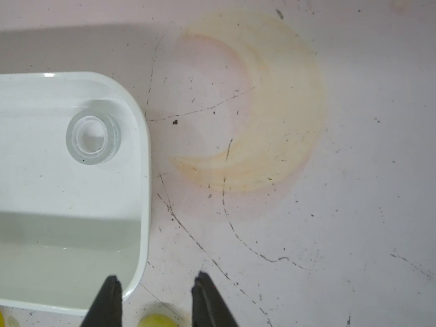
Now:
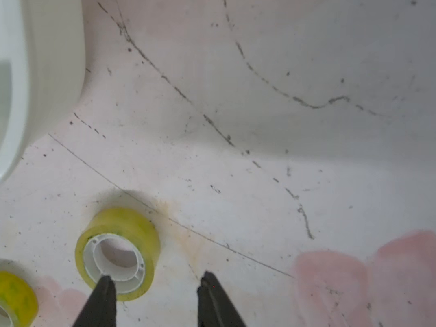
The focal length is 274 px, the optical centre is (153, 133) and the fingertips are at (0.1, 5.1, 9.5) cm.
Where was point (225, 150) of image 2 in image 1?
[224, 281]
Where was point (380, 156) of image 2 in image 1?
[308, 292]
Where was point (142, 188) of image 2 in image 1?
[174, 301]
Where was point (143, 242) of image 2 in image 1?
out of view
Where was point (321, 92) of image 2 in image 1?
[274, 254]
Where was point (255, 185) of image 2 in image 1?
[242, 304]
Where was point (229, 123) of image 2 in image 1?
[226, 265]
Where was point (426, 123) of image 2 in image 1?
[328, 275]
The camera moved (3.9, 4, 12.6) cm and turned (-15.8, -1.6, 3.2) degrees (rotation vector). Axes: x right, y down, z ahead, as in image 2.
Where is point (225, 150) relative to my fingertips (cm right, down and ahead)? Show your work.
Same point in image 1: (224, 281)
Lens distortion: small, but non-square pixels can throw off triangulation
Estimated depth ≈ 13.8 cm
Right of the camera = (x − centre x) × depth / focal length = (225 − 153) × 13.8 / 274 = 3.6 cm
Down from the camera = (y − centre y) × depth / focal length = (150 − 133) × 13.8 / 274 = 0.9 cm
Offset = (right, down, depth) − fingertips = (3.6, 0.9, 13.8) − (0.1, 5.1, 9.5) = (3.5, -4.2, 4.3) cm
Between the fingers? no
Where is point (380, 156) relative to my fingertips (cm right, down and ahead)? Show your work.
Same point in image 1: (308, 292)
Lens distortion: small
Without the rotation = (308, 292) rotated by (15.8, 1.6, -3.2) degrees = (307, 197)
Disparity in x = 307 − 380 = -73 px
Pixels from centre = 307 − 153 = 154 px
Depth = (focal length × move right − pixels from centre × move ahead) / disparity = (274 × 3.9 − 154 × 12.6) / (-73) = (1068.6 − 1940.4) / (-73) = -871.8 / (-73) = 11.9 cm
Right of the camera = (x − centre x) × depth / focal length = (380 − 153) × 11.9 / 274 = 9.9 cm
Down from the camera = (y − centre y) × depth / focal length = (156 − 133) × 11.9 / 274 = 1.0 cm
Offset = (right, down, depth) − fingertips = (9.9, 1.0, 11.9) − (0.1, 5.1, 9.5) = (9.8, -4.1, 2.4) cm
Between the fingers? no
